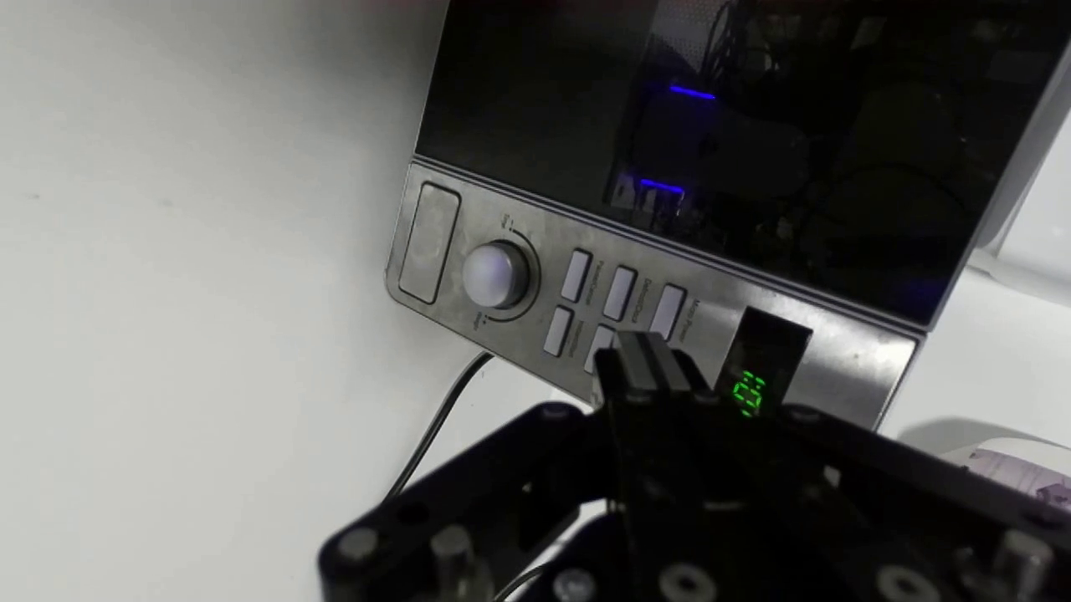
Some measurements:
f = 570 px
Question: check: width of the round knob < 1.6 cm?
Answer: no

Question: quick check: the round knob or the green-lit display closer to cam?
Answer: the green-lit display

